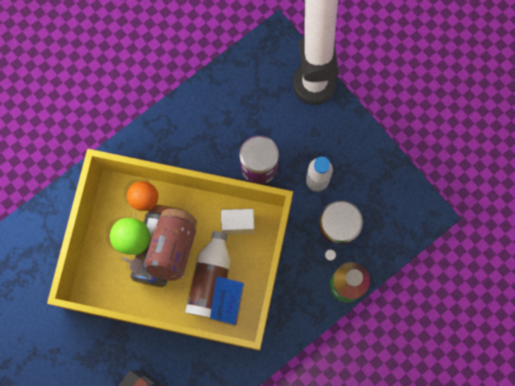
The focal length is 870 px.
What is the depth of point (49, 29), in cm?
257.3
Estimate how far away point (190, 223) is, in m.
1.620
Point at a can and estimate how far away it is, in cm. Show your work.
Location: (259, 159)
Opposite edges: (241, 160), (278, 160)
Apparent span = 278 − 241 = 37 px
Actual span ≈ 7.1 cm
Depth = focal length × actual span / apparent span = 870 × 7.1 / 37 = 166.9 cm
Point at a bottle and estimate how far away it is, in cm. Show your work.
Location: (208, 274)
Opposite edges: (200, 316), (220, 232)
Apparent span = √((220 − 200)² + (316 − 232)²) = 86 px
Actual span ≈ 16.7 cm
Depth = focal length × actual span / apparent span = 870 × 16.7 / 86 = 168.9 cm
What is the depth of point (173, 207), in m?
1.752
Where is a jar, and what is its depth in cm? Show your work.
Location: (170, 244)
Opposite edges: (161, 278), (181, 210)
Apparent span = √((181 − 161)² + (278 − 210)²) = 71 px
Actual span ≈ 13.3 cm
Depth = focal length × actual span / apparent span = 870 × 13.3 / 71 = 163.0 cm
